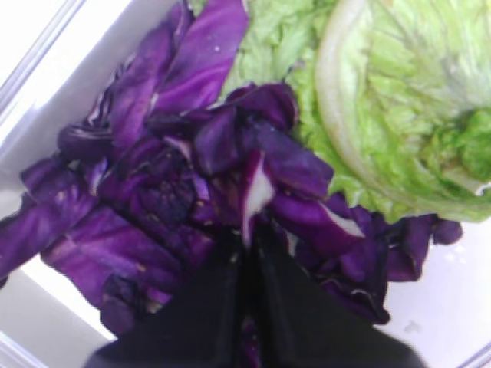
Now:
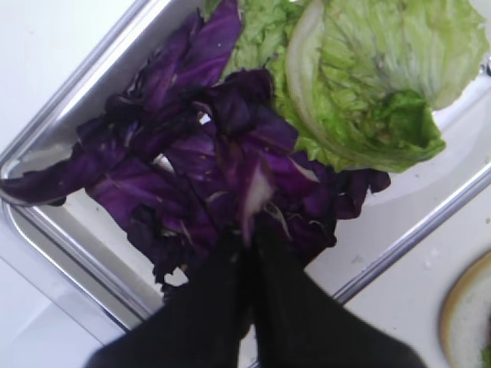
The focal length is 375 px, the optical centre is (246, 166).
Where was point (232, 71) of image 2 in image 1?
[236, 86]
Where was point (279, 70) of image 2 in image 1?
[307, 84]
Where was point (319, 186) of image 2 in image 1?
[363, 241]
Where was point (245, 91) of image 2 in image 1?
[256, 116]
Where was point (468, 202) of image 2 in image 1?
out of view
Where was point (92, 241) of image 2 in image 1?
[60, 311]
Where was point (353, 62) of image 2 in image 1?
[413, 67]
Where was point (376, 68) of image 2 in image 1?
[446, 75]
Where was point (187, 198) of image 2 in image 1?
[180, 262]
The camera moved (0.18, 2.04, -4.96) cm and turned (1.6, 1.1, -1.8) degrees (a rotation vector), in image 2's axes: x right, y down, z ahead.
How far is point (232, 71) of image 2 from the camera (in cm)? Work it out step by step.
Match in image 1: (236, 86)
Lens distortion: small
Corrected for the turn = (236, 86) rotated by (-1.6, -1.1, 1.8) degrees = (231, 96)
Parallax in y = 96 − 71 = 25 px
Pixels from centre = 96 − 166 = -70 px
Depth = (focal length × move down − pixels from centre × move ahead) ÷ parallax = (375 × 2.04 − (-70) × (-4.96)) ÷ 25 = (765 − 347.2) ÷ 25 = 417.8 ÷ 25 = 16.7 cm
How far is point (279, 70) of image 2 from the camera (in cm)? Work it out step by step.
Match in image 1: (307, 84)
Lens distortion: small
Corrected for the turn = (307, 84) rotated by (-1.6, -1.1, 1.8) degrees = (302, 97)
Parallax in y = 97 − 70 = 27 px
Pixels from centre = 97 − 166 = -69 px
Depth = (focal length × move down − pixels from centre × move ahead) ÷ parallax = (375 × 2.04 − (-69) × (-4.96)) ÷ 27 = (765 − 342.24) ÷ 27 = 422.76 ÷ 27 = 15.7 cm
